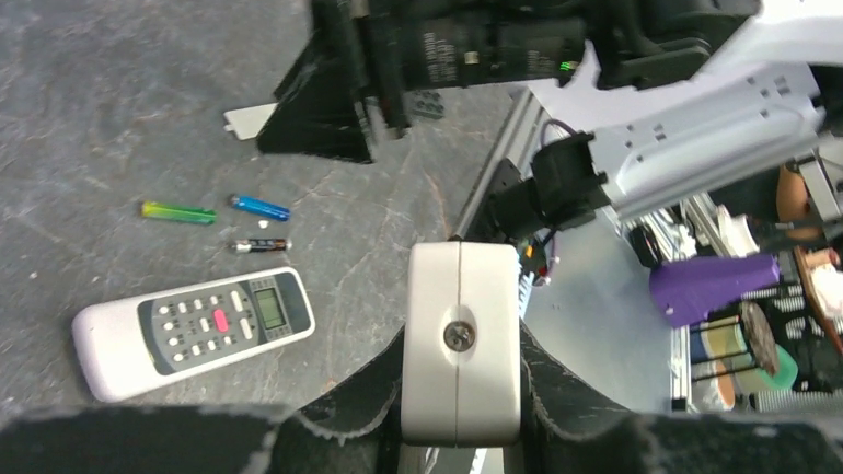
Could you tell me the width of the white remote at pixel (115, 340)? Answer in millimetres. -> 53 millimetres.
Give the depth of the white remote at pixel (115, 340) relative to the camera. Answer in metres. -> 0.253 metres.
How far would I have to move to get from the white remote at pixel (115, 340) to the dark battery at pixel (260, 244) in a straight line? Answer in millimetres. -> 111 millimetres.
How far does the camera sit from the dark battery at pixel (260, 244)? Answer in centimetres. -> 34.2 centimetres.
